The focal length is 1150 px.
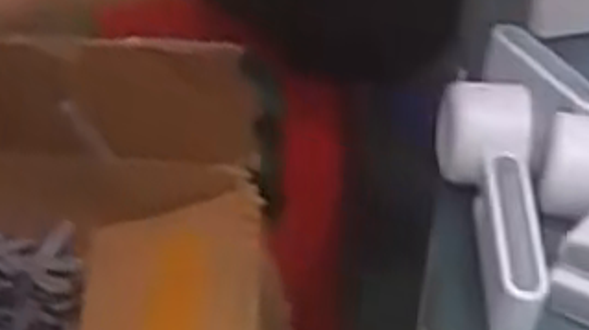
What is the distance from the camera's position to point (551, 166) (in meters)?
0.630

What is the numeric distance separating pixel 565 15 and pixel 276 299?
334mm

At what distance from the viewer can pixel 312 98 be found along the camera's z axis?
1165mm

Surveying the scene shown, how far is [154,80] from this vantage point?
91.0 centimetres

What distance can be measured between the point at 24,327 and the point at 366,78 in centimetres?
38.9

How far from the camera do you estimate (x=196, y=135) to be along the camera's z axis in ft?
3.060

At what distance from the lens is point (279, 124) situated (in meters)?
1.225

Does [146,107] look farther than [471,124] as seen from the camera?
Yes

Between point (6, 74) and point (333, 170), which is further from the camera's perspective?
point (333, 170)

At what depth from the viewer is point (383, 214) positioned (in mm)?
1229

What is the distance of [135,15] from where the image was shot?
84.6 cm

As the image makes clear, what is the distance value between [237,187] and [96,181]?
0.135 meters

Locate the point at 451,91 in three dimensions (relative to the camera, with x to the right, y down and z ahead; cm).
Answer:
(8.9, -4.2, 65.0)

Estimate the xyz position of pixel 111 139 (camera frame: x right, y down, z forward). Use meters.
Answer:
(-0.150, -0.021, 0.963)

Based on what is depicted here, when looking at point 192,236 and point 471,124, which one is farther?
point 192,236

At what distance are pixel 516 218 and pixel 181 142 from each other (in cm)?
42.5

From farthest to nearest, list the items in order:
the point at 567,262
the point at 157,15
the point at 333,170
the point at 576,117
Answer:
the point at 333,170 → the point at 157,15 → the point at 576,117 → the point at 567,262

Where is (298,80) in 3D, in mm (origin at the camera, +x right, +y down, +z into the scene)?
(4, -85, 1163)

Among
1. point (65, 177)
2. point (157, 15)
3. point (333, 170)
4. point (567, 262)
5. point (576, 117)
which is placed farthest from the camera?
point (333, 170)

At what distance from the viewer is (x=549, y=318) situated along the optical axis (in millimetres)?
580

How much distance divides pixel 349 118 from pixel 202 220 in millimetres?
280

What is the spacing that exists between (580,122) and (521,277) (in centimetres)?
11.9

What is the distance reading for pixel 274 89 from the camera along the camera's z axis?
1192 millimetres
